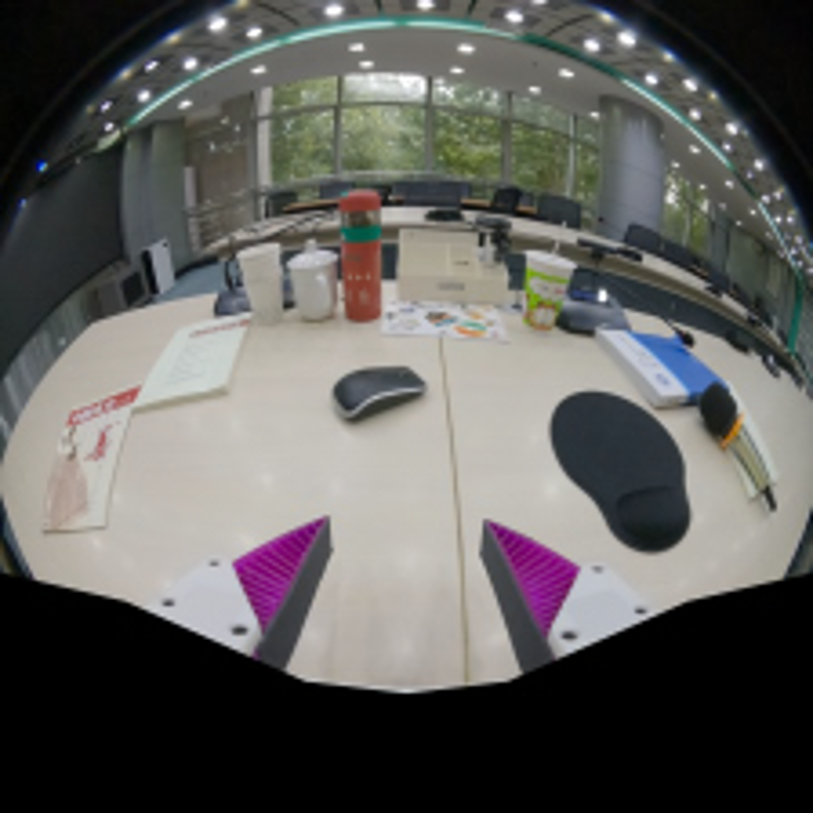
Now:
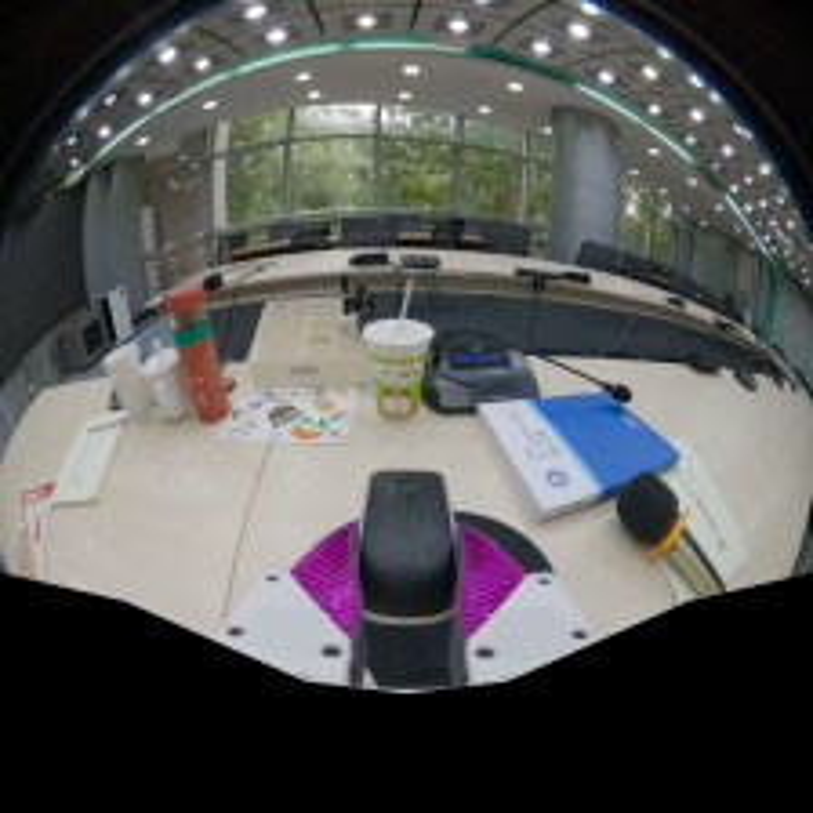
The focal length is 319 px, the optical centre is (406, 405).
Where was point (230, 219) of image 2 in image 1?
[274, 178]
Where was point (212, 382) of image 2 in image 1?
[375, 282]
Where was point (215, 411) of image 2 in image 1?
[373, 310]
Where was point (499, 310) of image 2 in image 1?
hidden
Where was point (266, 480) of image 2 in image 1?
[450, 362]
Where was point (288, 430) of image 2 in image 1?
[452, 329]
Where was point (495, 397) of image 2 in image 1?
[605, 325]
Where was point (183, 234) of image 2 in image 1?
[223, 193]
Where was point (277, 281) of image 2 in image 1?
hidden
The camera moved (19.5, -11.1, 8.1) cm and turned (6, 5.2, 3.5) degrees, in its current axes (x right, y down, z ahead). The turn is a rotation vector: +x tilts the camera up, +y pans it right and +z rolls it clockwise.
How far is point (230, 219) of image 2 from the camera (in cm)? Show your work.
In image 1: (274, 178)
Lens distortion: too large to triangulate
Depth ~ 402.3 cm
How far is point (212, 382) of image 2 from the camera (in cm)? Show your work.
In image 1: (375, 282)
Lens distortion: too large to triangulate
Depth ~ 42.7 cm
